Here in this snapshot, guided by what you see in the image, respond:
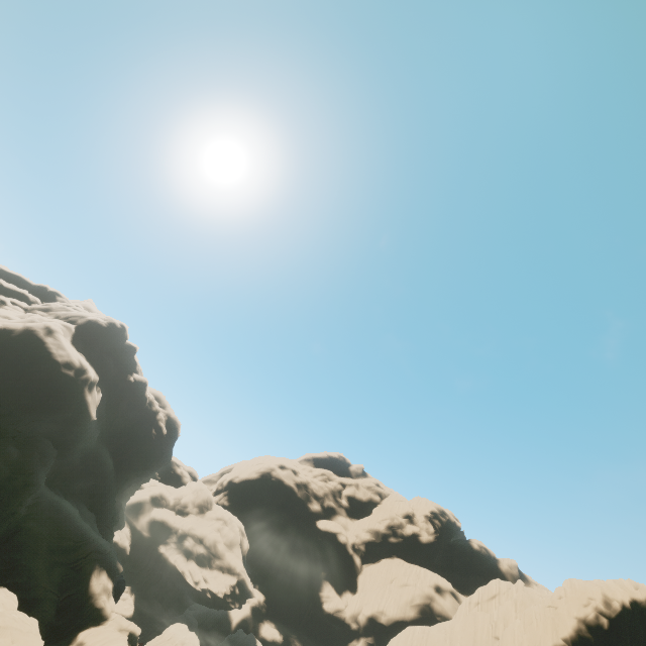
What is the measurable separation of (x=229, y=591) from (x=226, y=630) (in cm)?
2621

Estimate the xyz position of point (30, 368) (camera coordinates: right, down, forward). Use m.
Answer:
(-32.37, 5.09, 35.78)

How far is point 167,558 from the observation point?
68625 millimetres

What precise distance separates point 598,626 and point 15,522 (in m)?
61.1

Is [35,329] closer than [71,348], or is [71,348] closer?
[35,329]

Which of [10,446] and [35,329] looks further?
[35,329]

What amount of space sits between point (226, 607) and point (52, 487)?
43.3 meters

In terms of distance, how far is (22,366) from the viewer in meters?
35.2

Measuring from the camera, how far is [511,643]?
3784 cm

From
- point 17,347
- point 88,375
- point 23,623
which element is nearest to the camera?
point 23,623

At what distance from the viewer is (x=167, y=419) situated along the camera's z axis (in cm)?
6531

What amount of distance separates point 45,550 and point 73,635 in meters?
8.34

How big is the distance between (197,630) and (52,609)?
60549mm

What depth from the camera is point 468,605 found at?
188 ft

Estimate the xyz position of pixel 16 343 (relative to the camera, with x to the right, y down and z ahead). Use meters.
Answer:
(-33.88, 2.29, 35.72)

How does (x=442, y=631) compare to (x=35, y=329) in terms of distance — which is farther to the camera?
(x=442, y=631)

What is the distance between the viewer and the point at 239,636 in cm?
6844

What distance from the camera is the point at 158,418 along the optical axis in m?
62.3

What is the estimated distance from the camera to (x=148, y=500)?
7981 cm

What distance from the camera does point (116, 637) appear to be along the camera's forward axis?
31.8 m

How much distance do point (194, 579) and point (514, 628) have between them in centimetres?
5583

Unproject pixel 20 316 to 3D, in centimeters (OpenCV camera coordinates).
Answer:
(-3881, -84, 4147)

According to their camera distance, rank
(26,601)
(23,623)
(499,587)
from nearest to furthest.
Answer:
1. (23,623)
2. (26,601)
3. (499,587)
